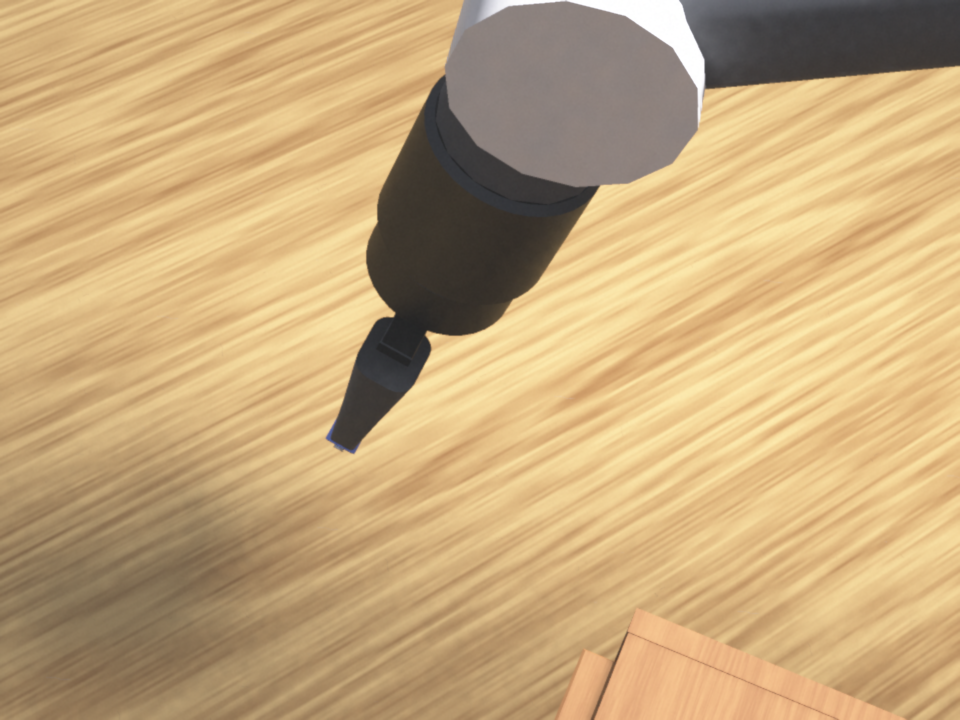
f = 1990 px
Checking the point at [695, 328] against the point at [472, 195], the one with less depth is the point at [472, 195].
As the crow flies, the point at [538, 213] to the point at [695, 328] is 429 mm.
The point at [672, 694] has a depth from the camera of 653 mm.
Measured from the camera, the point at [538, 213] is 694 mm away.
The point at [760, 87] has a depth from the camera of 1225 mm.
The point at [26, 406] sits 1021 mm from the camera.
